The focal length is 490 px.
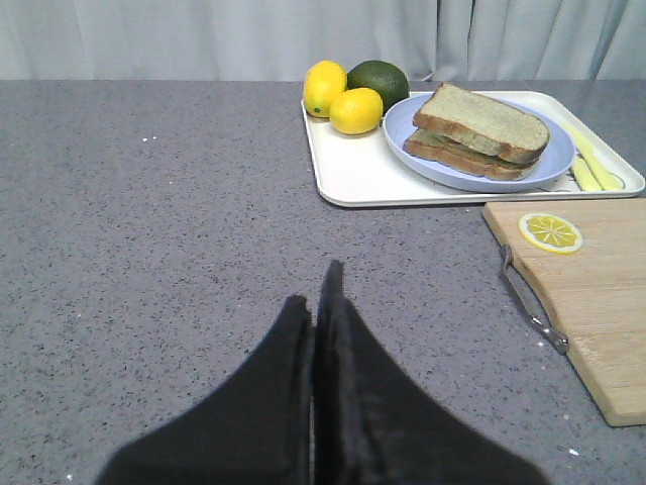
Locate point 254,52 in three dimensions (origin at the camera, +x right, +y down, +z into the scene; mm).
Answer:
(-104, -253, 748)

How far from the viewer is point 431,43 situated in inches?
30.11

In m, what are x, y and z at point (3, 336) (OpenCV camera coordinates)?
(-0.240, 0.087, 0.374)

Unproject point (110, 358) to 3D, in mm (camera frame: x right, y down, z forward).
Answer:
(-156, 101, 364)

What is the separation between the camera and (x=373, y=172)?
0.578 meters

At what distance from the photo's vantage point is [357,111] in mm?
614

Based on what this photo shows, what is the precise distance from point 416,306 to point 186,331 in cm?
18.8

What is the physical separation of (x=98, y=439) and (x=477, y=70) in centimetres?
74.1

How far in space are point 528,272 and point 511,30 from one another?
1.615ft

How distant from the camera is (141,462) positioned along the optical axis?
0.055m

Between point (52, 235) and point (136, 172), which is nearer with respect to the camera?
point (52, 235)

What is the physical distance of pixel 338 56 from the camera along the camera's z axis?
0.772 meters

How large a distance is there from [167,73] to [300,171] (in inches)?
12.47

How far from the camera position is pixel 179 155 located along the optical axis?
588 millimetres

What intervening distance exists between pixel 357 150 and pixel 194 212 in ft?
0.733

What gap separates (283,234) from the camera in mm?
482

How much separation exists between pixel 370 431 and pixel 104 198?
0.507m

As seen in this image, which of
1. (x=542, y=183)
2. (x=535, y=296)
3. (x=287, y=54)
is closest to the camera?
(x=535, y=296)

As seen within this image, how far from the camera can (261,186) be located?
1.791 ft

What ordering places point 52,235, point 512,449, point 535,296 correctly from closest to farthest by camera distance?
point 512,449 < point 535,296 < point 52,235

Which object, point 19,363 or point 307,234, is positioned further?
point 307,234

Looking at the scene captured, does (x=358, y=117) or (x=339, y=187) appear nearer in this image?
(x=339, y=187)

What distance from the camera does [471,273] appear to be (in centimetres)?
45.4
